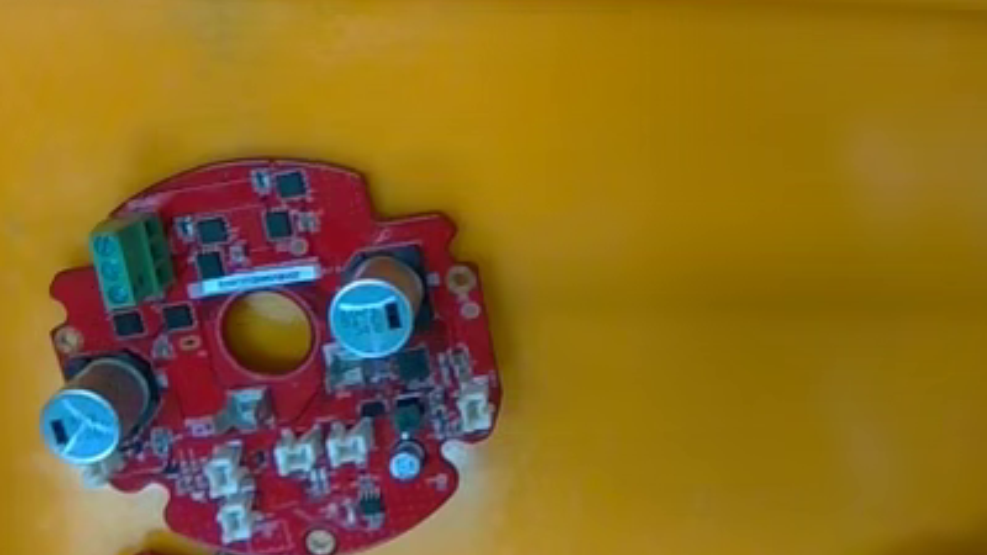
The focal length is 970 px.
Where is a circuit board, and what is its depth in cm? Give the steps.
Position in the image: (272, 351)
Endpoints: (53, 343), (496, 375)
Apparent span = √((496 − 53)² + (375 − 343)²) = 444 px
Real span ≈ 9.4 cm
Depth = focal length × real span / apparent span = 970 × 9.4 / 444 = 20.5 cm
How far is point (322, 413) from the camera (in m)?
0.20
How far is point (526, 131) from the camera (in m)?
0.19
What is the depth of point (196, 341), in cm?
20.2
